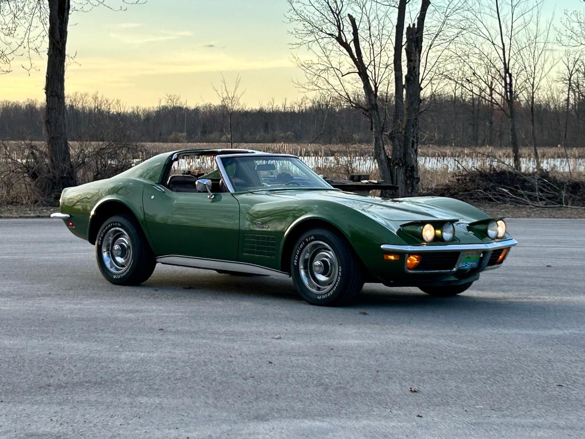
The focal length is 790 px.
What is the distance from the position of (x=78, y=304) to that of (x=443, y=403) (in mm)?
4071

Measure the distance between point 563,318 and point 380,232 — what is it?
1.72 m

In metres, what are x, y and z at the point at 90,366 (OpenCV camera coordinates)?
(-1.30, 0.94, 5.10)

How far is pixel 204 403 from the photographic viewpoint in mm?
4324

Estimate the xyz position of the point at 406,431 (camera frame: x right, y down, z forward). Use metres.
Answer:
(0.56, 1.04, 3.88)

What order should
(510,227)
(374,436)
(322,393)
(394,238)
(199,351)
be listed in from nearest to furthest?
(374,436)
(322,393)
(199,351)
(394,238)
(510,227)

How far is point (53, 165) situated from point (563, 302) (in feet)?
51.7

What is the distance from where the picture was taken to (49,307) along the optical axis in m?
7.13

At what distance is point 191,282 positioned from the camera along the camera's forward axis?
343 inches

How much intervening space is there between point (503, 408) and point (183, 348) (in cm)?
232

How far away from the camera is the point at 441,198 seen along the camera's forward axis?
7957 millimetres

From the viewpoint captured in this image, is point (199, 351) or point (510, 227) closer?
point (199, 351)

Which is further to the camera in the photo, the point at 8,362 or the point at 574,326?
the point at 574,326

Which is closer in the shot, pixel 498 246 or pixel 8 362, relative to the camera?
pixel 8 362

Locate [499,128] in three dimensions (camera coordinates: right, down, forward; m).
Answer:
(16.66, -7.31, 63.91)

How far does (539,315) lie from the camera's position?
688cm

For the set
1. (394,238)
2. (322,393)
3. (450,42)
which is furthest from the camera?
(450,42)

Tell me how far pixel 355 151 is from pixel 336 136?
4.52 ft

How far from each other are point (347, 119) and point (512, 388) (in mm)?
29543

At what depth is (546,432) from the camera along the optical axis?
3.88 m

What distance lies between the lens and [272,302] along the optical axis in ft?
24.3

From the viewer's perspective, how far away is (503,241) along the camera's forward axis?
291 inches

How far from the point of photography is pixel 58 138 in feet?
68.9
